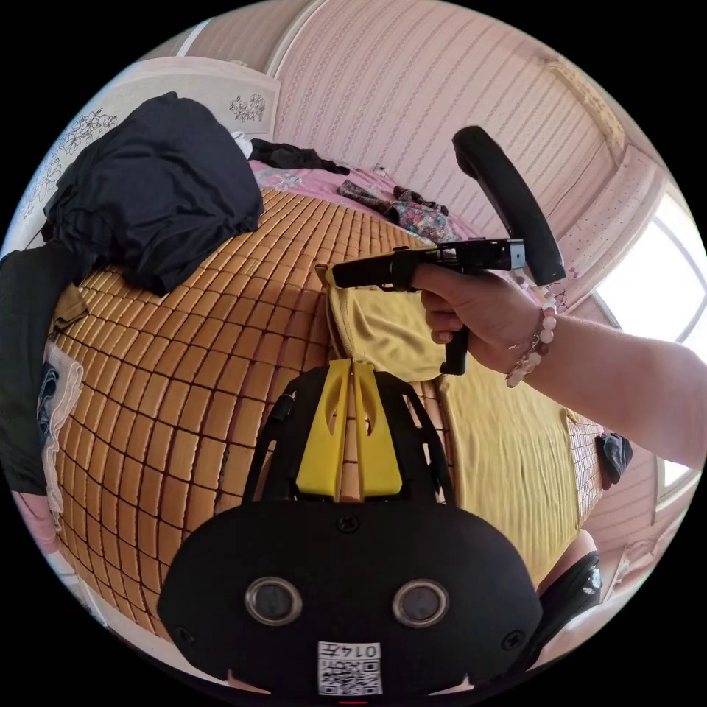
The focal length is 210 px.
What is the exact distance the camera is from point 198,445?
0.395 ft

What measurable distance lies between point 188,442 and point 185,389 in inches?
1.74

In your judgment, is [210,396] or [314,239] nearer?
[210,396]

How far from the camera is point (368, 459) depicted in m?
0.069

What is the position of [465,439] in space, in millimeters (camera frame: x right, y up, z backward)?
(123, -88, -206)

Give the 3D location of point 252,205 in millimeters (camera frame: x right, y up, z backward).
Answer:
(-180, 269, -269)

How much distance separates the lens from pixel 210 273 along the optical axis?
0.203 meters

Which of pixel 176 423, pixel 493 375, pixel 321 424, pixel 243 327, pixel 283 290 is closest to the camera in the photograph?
pixel 321 424

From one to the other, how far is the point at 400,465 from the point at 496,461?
0.734 feet

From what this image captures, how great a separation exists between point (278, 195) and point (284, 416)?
562mm

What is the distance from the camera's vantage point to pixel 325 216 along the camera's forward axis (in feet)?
1.249

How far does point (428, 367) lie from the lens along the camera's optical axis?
0.234m

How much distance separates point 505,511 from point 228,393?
326 mm

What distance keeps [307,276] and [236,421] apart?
0.196 m

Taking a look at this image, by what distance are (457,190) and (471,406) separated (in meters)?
1.845

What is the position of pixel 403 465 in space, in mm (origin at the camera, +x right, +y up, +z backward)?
(16, -37, -67)

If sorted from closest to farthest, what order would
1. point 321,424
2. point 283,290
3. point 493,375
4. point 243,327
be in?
point 321,424 < point 243,327 < point 283,290 < point 493,375

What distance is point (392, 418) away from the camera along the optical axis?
8.5 centimetres

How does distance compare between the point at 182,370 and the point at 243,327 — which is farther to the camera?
the point at 243,327

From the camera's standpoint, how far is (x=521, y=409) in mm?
269

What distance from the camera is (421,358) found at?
0.777 ft

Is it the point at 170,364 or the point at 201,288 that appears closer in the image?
the point at 170,364

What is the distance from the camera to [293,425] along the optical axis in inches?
3.11
